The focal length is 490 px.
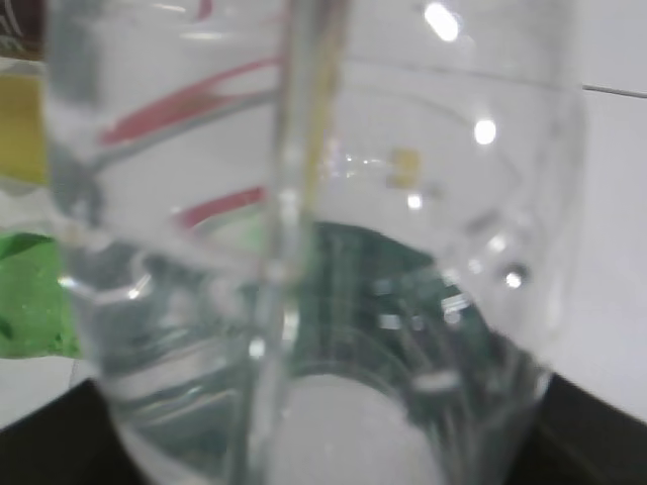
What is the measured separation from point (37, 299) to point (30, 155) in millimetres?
62

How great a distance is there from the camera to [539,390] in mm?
77

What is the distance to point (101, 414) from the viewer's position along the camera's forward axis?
0.07 meters

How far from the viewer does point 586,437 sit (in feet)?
0.21

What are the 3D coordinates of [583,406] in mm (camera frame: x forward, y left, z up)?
(72, -37, -26)

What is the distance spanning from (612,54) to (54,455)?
35.3 cm

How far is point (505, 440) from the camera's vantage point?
68mm

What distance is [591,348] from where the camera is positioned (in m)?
0.28

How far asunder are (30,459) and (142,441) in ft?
0.05

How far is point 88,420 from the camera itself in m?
0.07

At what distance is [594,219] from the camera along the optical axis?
29.6cm

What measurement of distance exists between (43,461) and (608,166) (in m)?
0.32

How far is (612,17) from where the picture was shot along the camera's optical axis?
31.5 cm

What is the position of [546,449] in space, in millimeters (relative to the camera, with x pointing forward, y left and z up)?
(61, -27, -27)

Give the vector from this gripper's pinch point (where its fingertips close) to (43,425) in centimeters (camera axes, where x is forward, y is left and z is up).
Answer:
(-5.3, 3.7, -0.2)

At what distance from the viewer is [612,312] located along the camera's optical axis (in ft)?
0.93

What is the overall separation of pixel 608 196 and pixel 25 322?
0.31 m

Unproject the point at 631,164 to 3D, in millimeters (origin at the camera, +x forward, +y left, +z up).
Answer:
(296, -181, 36)
